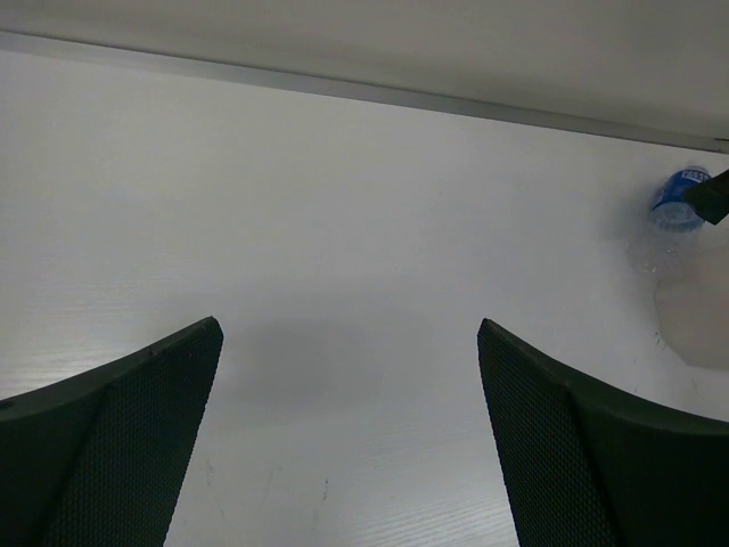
> The spot at pixel (378, 459) or the spot at pixel (187, 509): which one is farther away from the camera?
the spot at pixel (378, 459)
> The spot at pixel (439, 313) or the spot at pixel (174, 98): which one is farther away from the camera?
the spot at pixel (439, 313)
> The spot at pixel (131, 168) or the spot at pixel (450, 341): which one is farther away from the camera?
the spot at pixel (450, 341)
> Along the viewing direction, how far away is the spot at pixel (119, 80)?
40.4 cm
